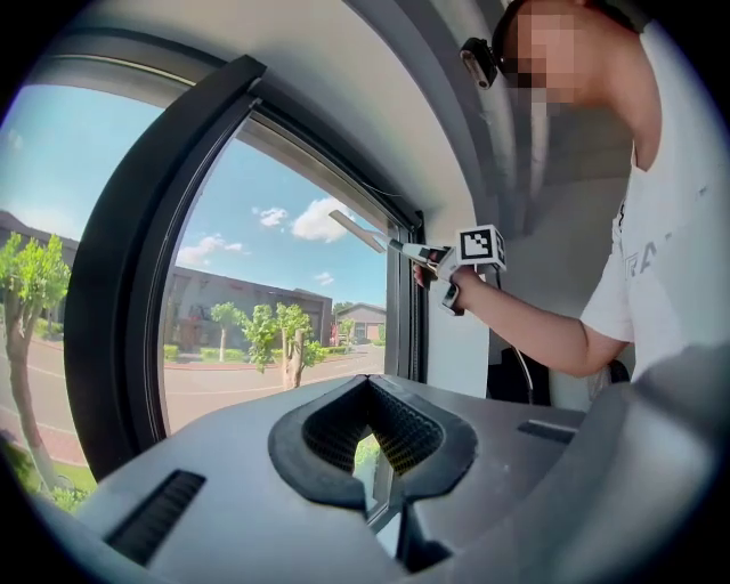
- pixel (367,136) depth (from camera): 478 mm
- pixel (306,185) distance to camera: 450 mm
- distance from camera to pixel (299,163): 428 mm
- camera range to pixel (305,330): 442 mm
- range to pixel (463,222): 726 mm
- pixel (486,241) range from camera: 238 mm
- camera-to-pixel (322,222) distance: 496 mm
